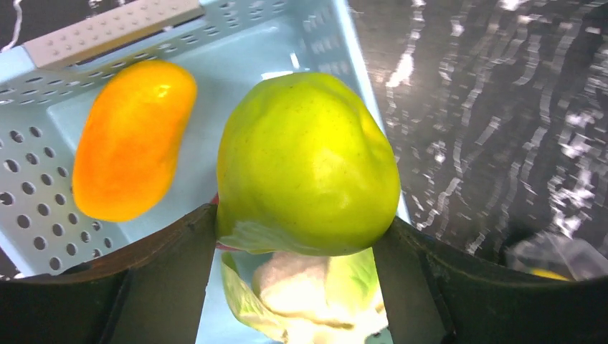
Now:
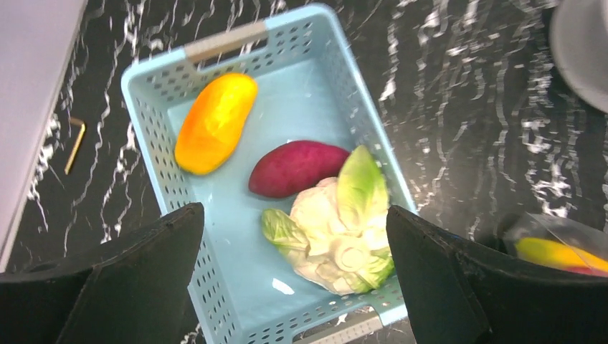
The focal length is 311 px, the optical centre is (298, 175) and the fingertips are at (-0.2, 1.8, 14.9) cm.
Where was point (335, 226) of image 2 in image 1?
[321, 312]
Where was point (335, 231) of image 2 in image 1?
[321, 317]
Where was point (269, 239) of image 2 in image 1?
[233, 312]
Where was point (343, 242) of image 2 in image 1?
[332, 338]
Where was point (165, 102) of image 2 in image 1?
[36, 105]
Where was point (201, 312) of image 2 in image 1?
out of view
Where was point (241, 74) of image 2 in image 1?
[165, 59]
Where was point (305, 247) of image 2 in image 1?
[282, 333]
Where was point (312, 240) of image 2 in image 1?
[291, 329]
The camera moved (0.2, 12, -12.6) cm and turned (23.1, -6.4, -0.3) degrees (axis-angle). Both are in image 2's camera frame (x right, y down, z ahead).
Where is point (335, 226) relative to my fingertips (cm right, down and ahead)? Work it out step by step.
Match in image 1: (321, 312)
Lens distortion: small
With the camera's turn undone = (321, 312) rotated by (-23.1, 6.4, 0.3) degrees = (370, 512)
Disparity in y = 512 - 226 = 286 px
Pixels from centre = 512 - 175 = 337 px
Depth = (focal length * move down - pixels from centre * move ahead) / disparity = (311 * 12 - 337 * (-12.6)) / 286 = (3732 - (-4246.2)) / 286 = 7978.2 / 286 = 27.9 cm
Right of the camera = (x - centre x) * depth / focal length = (335 - 298) * 27.9 / 311 = 3.3 cm
Down from the camera = (y - centre y) * depth / focal length = (226 - 175) * 27.9 / 311 = 4.6 cm
Offset = (right, down, depth) - fingertips = (3.3, 4.6, 27.9) - (-0.2, 1.8, 14.9) = (3.5, 2.8, 13.0) cm
Between the fingers? no
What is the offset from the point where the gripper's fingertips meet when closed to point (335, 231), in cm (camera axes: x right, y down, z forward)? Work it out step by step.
Match in image 1: (321, 317)
Lens distortion: small
With the camera's turn undone = (321, 317) rotated by (-23.1, 6.4, 0.3) degrees = (370, 522)
Disparity in y = 522 - 231 = 291 px
Pixels from centre = 522 - 175 = 347 px
Depth = (focal length * move down - pixels from centre * move ahead) / disparity = (311 * 12 - 347 * (-12.6)) / 291 = (3732 - (-4372.2)) / 291 = 8104.2 / 291 = 27.8 cm
Right of the camera = (x - centre x) * depth / focal length = (335 - 298) * 27.8 / 311 = 3.3 cm
Down from the camera = (y - centre y) * depth / focal length = (231 - 175) * 27.8 / 311 = 5.0 cm
Offset = (right, down, depth) - fingertips = (3.3, 5.0, 27.8) - (-0.2, 1.8, 14.9) = (3.5, 3.2, 12.9) cm
Between the fingers? no
